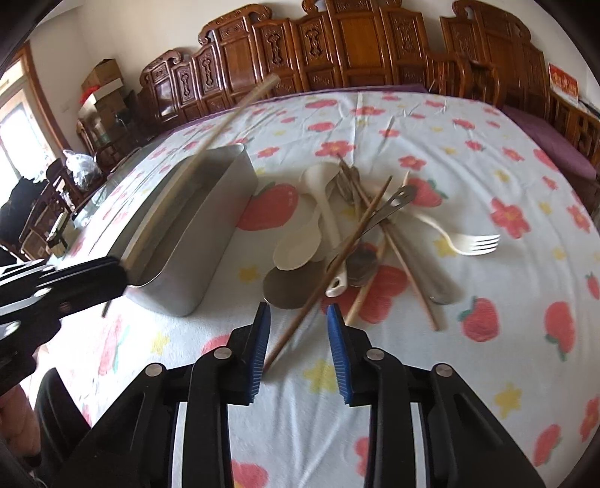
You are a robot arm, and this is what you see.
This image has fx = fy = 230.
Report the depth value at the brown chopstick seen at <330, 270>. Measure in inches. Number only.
6.5
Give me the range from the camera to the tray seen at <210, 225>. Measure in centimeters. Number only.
19.8
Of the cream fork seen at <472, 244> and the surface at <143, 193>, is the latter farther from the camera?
yep
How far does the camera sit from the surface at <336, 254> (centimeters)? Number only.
18.5
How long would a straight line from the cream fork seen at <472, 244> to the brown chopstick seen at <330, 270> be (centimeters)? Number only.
12.6
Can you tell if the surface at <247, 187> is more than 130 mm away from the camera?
yep
